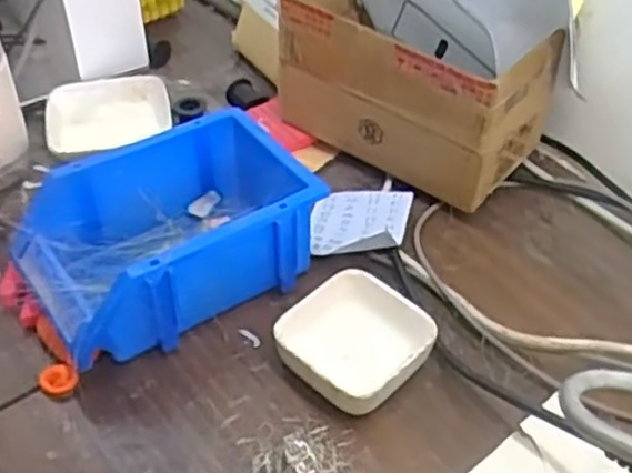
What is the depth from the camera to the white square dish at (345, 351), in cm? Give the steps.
Opposite edges: (398, 292), (306, 384)
True size across the line of sight: about 8.4 cm
Size in pixels = sqrt((398 - 306)^2 + (384 - 292)^2) = 130 px
Focal length: about 810 px
Depth = focal length * true size / size in pixels = 810 * 8.4 / 130 = 52.3 cm
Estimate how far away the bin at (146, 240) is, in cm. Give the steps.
Opposite edges: (42, 310), (313, 174)
True size across the line of sight: about 20.8 cm
Size in pixels = sqrt((313 - 42)^2 + (310 - 174)^2) = 303 px
Depth = focal length * true size / size in pixels = 810 * 20.8 / 303 = 55.6 cm
